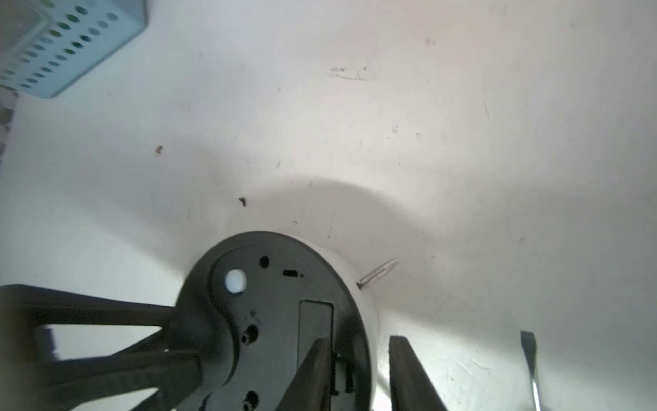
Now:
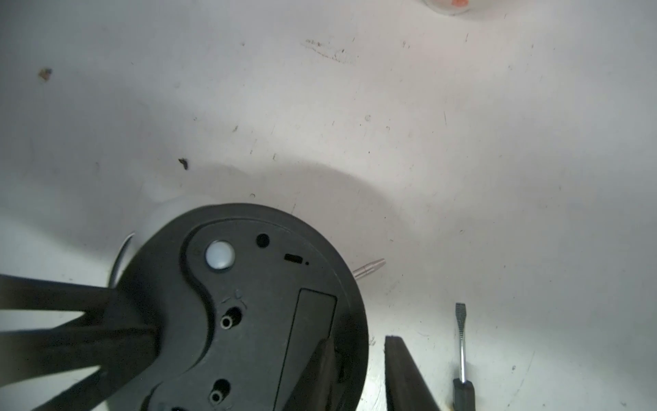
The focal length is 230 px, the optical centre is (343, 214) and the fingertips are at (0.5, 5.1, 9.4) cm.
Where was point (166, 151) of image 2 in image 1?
[230, 194]
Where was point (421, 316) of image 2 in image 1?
[477, 344]
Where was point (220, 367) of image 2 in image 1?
[247, 380]
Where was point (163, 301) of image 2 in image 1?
[200, 326]
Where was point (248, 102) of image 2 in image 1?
[287, 138]
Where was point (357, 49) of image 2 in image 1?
[379, 62]
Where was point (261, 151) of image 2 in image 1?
[299, 180]
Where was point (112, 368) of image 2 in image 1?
[165, 389]
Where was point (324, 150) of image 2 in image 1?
[354, 169]
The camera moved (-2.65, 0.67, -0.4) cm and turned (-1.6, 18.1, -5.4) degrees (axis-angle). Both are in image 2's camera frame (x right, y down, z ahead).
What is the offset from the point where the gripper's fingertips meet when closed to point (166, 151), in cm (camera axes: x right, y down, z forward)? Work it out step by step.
Same point in image 1: (230, 194)
Lens distortion: small
Corrected for the turn = (230, 194) rotated by (1.6, -18.1, 5.4) degrees = (122, 164)
Parallax in x = 122 − 166 = -44 px
Pixels from centre = 122 − 343 = -221 px
Depth = (focal length × move right − pixels from centre × move ahead) / parallax = (230 × (-2.65) − (-221) × (-0.4)) / (-44) = (-609.5 − 88.4) / (-44) = -697.9 / (-44) = 15.9 cm
Right of the camera ≈ -12.4 cm
Down from the camera ≈ -4.1 cm
From the fingertips = (right, down, depth) − fingertips = (-12.4, -4.1, 15.9) − (0.5, 5.1, 9.4) = (-12.9, -9.2, 6.5) cm
Between the fingers? no
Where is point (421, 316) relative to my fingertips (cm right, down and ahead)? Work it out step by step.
Same point in image 1: (477, 344)
Lens distortion: small
Corrected for the turn = (477, 344) rotated by (1.6, -18.1, 5.4) degrees = (381, 329)
Parallax in x = 381 − 421 = -40 px
Pixels from centre = 381 − 343 = 38 px
Depth = (focal length × move right − pixels from centre × move ahead) / parallax = (230 × (-2.65) − 38 × (-0.4)) / (-40) = (-609.5 − (-15.2)) / (-40) = -594.3 / (-40) = 14.9 cm
Right of the camera ≈ 5.0 cm
Down from the camera ≈ 6.1 cm
From the fingertips = (right, down, depth) − fingertips = (5.0, 6.1, 14.9) − (0.5, 5.1, 9.4) = (4.5, 1.0, 5.5) cm
Between the fingers? no
